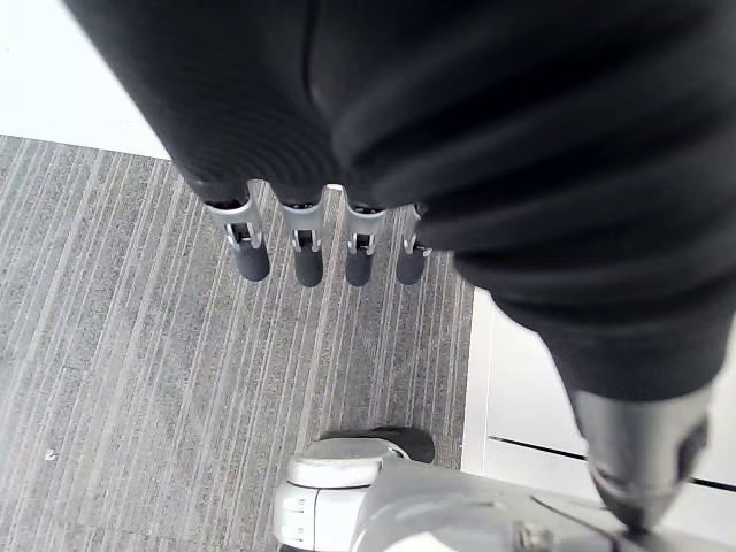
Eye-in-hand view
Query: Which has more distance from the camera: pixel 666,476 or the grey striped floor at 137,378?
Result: The grey striped floor at 137,378, by depth.
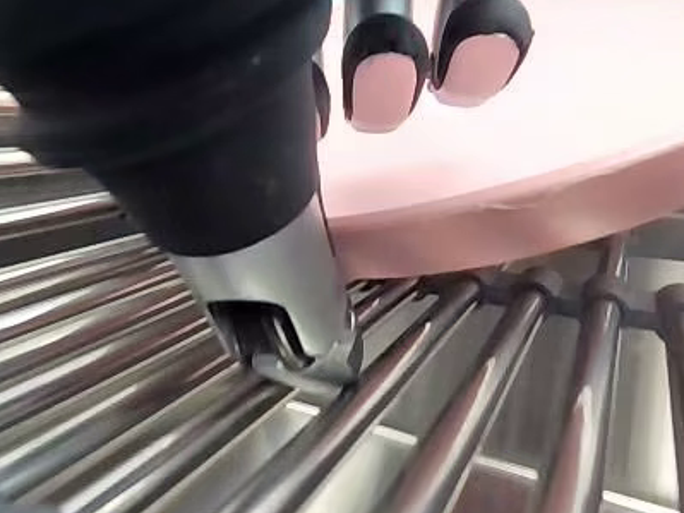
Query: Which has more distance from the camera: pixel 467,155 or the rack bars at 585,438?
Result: Pixel 467,155, by depth.
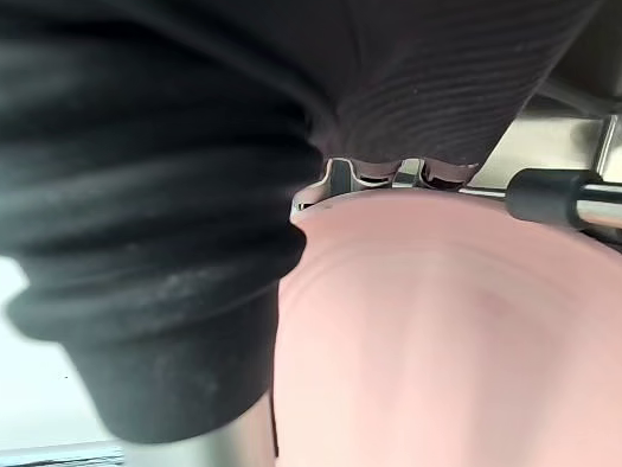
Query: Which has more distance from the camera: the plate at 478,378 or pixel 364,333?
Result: Pixel 364,333, by depth.
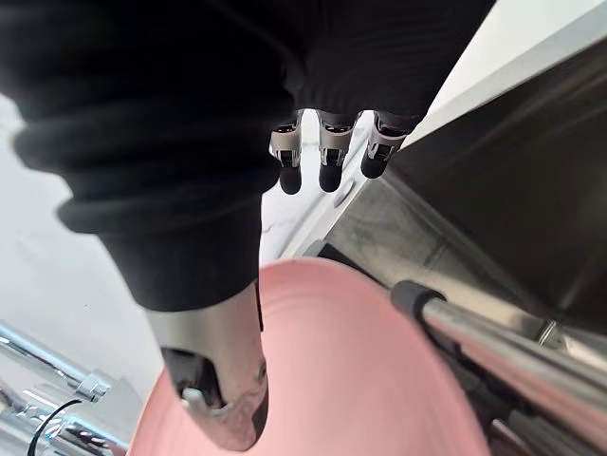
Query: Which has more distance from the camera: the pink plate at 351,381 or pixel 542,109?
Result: The pink plate at 351,381, by depth.
